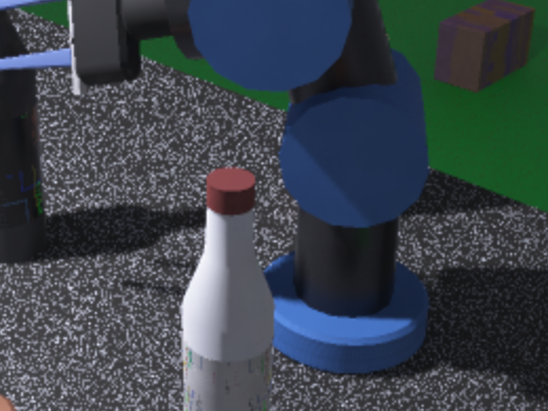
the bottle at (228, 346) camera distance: 65 cm
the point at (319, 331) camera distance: 82 cm
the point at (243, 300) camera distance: 64 cm
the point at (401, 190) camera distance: 75 cm
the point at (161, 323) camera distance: 87 cm
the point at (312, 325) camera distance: 82 cm
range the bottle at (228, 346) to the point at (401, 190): 19 cm
